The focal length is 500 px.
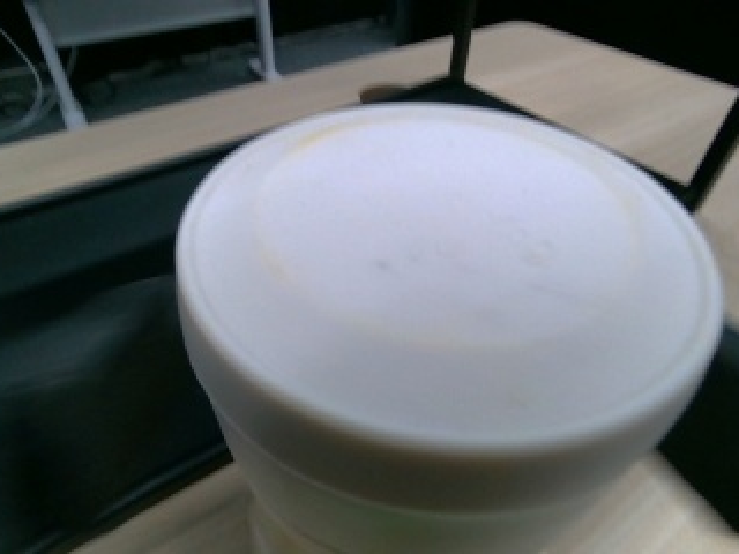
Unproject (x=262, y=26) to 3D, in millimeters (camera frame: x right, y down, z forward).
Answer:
(-396, -922, 1821)

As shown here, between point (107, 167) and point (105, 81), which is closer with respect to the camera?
point (107, 167)

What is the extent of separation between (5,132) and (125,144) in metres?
1.627

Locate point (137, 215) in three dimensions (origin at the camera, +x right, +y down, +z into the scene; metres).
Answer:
(-0.136, -0.036, 0.286)

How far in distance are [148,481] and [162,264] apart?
120 mm

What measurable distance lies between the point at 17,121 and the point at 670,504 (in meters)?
2.048

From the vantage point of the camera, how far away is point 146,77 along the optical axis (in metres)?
1.919

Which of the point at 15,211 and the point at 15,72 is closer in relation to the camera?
the point at 15,211

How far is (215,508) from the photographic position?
0.169m

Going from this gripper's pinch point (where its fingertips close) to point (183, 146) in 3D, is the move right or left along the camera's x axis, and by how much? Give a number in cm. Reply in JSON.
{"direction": "left", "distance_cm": 14.0}

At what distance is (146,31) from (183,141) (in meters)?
1.604

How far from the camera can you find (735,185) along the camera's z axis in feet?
1.127

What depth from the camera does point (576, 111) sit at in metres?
0.441

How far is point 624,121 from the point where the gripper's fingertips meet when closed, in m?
0.403

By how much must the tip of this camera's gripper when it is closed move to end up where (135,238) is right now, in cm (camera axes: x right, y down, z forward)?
(-13.4, -2.9, 15.7)

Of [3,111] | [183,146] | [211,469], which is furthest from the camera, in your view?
[3,111]

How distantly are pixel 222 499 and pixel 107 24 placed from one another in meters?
1.836

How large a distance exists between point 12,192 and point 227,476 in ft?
0.816

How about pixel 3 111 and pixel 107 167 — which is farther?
pixel 3 111

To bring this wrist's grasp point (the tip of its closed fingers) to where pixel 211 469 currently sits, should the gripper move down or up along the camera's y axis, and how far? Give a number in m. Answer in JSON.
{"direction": "down", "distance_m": 0.062}

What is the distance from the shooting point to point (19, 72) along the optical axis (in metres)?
1.706

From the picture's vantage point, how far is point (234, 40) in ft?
6.796

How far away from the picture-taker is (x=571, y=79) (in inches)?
19.86

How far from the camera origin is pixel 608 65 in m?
0.543

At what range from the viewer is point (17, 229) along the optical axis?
27.3 centimetres

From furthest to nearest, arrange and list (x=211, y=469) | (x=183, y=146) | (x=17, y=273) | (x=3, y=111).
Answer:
(x=3, y=111), (x=183, y=146), (x=17, y=273), (x=211, y=469)

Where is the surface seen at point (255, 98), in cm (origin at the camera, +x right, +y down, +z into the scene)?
(-10.1, -15.7, 43.5)
